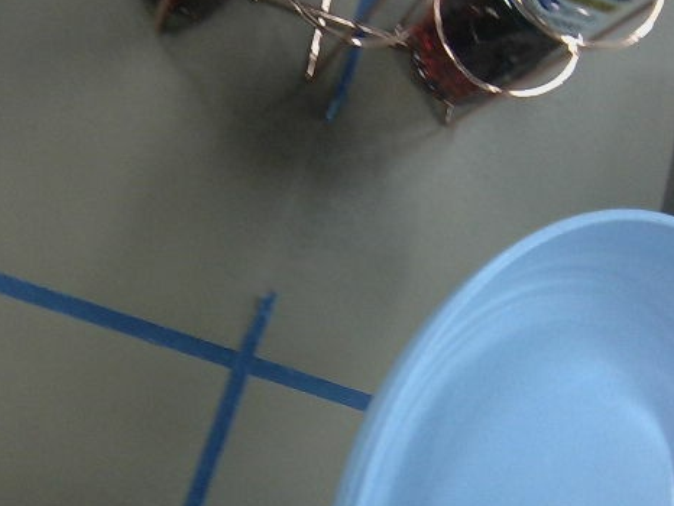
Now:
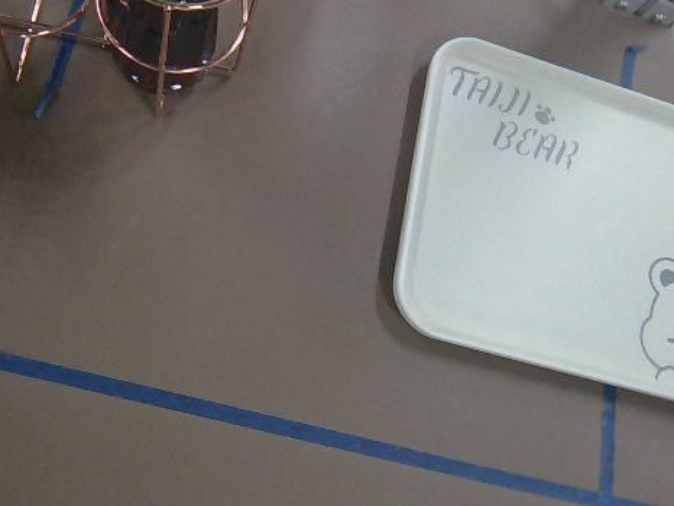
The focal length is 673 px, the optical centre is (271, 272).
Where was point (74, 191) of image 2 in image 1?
[357, 204]
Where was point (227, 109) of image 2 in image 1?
[508, 129]
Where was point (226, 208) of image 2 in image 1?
[501, 237]
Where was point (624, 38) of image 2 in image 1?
out of view
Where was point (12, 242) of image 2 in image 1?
[296, 252]
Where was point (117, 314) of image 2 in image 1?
[394, 340]
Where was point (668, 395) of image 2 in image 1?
out of view
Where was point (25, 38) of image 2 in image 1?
[316, 27]
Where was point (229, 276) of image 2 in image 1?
hidden
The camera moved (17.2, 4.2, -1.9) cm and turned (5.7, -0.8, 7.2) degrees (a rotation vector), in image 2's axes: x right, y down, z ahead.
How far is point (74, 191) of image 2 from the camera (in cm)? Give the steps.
In image 1: (357, 204)
Lens distortion: small
Corrected for the turn = (357, 204) rotated by (-5.7, 0.8, -7.2) degrees = (361, 260)
Shift in x = 361 - 74 = 287 px
Pixels from centre = 361 - 271 = 90 px
Depth = (focal length · move right - pixels from centre · move ahead) / shift = (673 · 17.2 - 90 · (-1.9)) / 287 = (11575.6 - (-171)) / 287 = 11746.6 / 287 = 40.9 cm
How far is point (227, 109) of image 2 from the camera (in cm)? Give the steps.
In image 1: (508, 129)
Lens distortion: small
Corrected for the turn = (508, 129) rotated by (-5.7, 0.8, -7.2) degrees = (499, 168)
Shift in x = 499 - 227 = 272 px
Pixels from centre = 499 - 271 = 228 px
Depth = (focal length · move right - pixels from centre · move ahead) / shift = (673 · 17.2 - 228 · (-1.9)) / 272 = (11575.6 - (-433.2)) / 272 = 12008.8 / 272 = 44.1 cm
